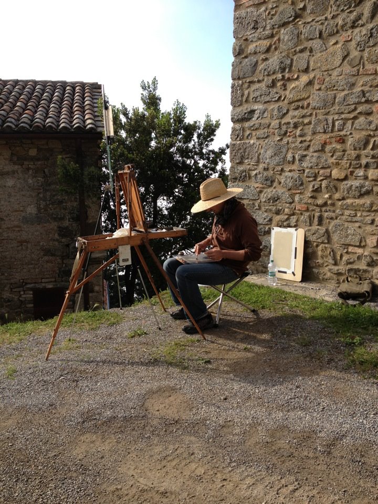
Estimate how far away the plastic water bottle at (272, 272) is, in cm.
573.4
